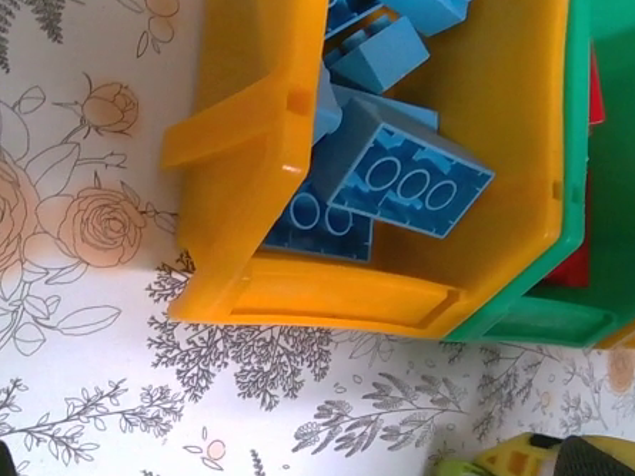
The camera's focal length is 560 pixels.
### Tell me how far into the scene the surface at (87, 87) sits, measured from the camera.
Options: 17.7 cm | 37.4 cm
17.7 cm

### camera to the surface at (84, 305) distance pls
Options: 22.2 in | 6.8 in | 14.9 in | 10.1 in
6.8 in

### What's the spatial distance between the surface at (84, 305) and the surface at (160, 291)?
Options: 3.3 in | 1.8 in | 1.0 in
1.0 in

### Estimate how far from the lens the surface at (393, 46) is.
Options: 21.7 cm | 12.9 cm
21.7 cm

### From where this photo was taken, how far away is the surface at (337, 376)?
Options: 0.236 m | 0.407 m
0.236 m

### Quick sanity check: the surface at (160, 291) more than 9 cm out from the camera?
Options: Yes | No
Yes

